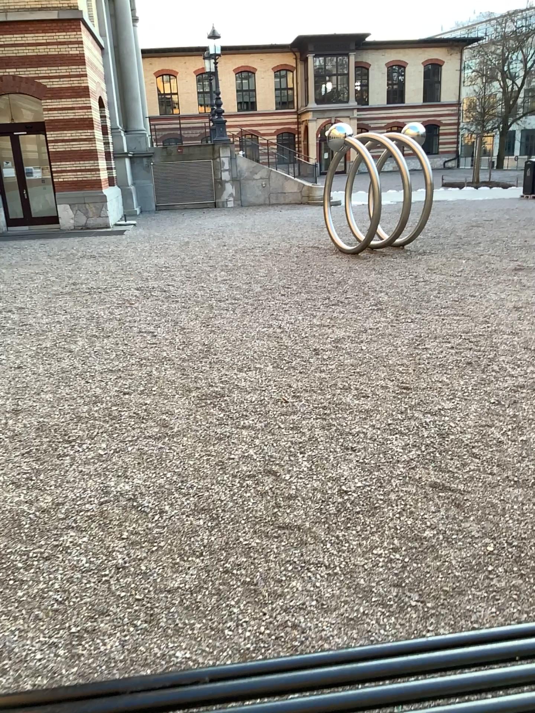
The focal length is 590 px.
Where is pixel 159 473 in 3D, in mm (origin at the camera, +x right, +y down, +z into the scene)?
(-587, 682, 3229)

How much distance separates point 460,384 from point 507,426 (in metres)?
0.69

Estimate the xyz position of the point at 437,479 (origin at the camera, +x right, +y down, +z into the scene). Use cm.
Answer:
(89, 68, 308)

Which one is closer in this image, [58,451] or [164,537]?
[164,537]

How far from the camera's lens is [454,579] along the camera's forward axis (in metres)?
2.33

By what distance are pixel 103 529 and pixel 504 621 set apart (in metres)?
1.73

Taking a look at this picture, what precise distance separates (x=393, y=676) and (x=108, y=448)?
2.50m

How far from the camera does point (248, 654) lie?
1999mm

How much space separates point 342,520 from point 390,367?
214 cm

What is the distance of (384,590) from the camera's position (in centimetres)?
229

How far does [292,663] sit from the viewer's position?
138 cm

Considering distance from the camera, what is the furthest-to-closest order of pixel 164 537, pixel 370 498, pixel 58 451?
pixel 58 451 > pixel 370 498 > pixel 164 537

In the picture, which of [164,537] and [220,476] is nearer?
[164,537]

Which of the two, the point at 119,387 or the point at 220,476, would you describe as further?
the point at 119,387

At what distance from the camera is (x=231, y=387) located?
14.5 feet

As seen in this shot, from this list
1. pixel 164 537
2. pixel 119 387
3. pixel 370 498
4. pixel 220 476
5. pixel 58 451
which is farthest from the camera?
pixel 119 387

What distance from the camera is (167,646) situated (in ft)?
6.76

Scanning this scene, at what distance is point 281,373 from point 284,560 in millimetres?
2286

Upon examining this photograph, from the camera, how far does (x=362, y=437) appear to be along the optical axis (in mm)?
3572

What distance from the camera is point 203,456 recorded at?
340 cm

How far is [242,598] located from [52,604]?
734mm

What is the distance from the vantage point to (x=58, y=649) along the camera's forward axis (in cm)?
207

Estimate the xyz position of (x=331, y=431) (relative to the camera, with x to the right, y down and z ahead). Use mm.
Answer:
(405, 515, 3666)
